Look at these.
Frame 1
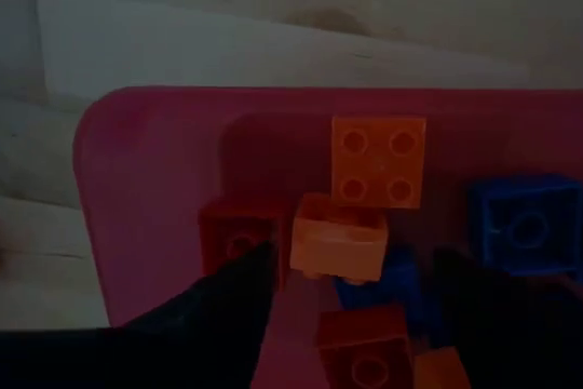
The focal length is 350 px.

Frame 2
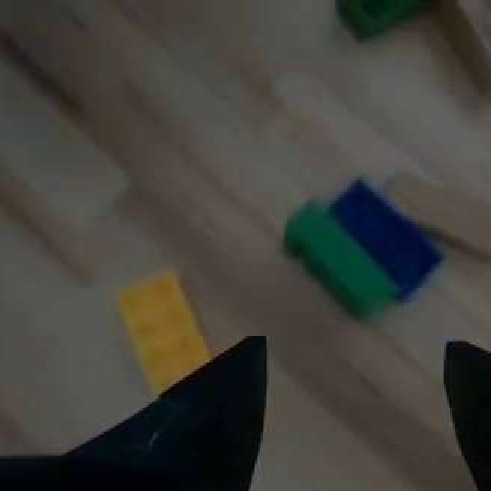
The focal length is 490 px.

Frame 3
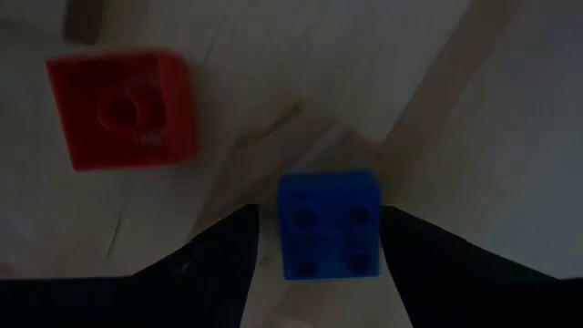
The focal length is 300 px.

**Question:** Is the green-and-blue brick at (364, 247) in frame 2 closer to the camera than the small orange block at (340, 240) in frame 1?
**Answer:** Nope

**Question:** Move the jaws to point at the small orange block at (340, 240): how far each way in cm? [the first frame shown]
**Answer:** 0.5 cm left / 0.2 cm up

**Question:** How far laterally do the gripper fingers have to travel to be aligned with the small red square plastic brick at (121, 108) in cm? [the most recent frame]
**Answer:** 6.1 cm left

